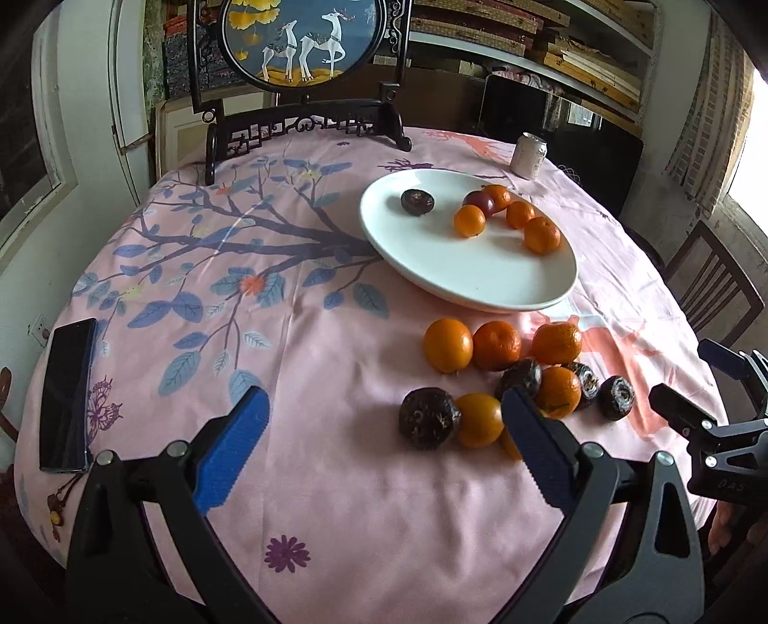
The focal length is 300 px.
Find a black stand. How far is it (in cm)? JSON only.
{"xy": [307, 72], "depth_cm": 38.9}
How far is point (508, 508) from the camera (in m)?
0.146
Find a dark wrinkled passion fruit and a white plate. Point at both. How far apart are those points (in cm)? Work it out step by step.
Dark wrinkled passion fruit: pixel (418, 202), depth ≈ 33.1 cm
White plate: pixel (480, 283), depth ≈ 27.7 cm
Difference in the image plane ≈ 11.4 cm
Depth difference = 33.1 - 27.7 = 5.4 cm
Distance = √(difference in the image plane² + depth difference²) = √(11.4² + 5.4²) = 12.6 cm
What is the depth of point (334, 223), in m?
0.324
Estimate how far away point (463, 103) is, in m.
1.000
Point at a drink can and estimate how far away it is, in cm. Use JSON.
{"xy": [528, 152], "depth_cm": 47.5}
